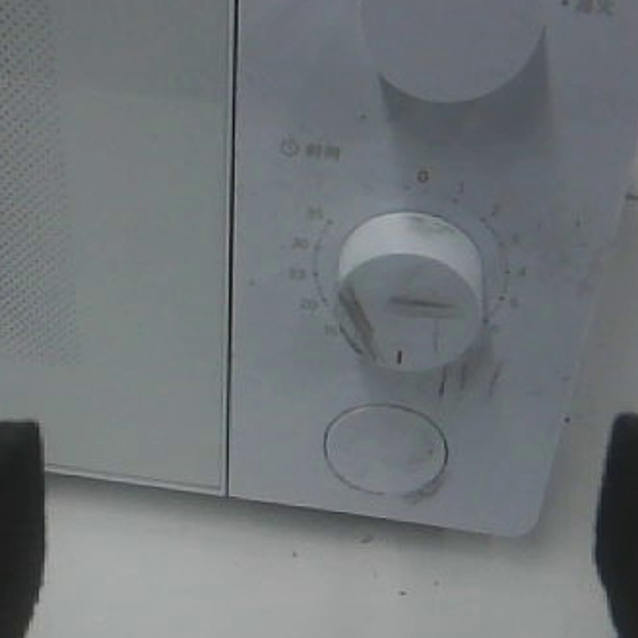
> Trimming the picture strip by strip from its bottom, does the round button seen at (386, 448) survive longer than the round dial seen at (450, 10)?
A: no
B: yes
A
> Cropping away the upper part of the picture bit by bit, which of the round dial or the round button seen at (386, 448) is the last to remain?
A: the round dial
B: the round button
B
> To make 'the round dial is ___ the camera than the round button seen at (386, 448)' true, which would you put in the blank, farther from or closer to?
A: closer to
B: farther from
A
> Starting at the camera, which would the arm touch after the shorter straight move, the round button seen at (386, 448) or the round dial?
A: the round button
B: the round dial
B
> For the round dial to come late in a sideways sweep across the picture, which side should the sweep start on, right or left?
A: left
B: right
A
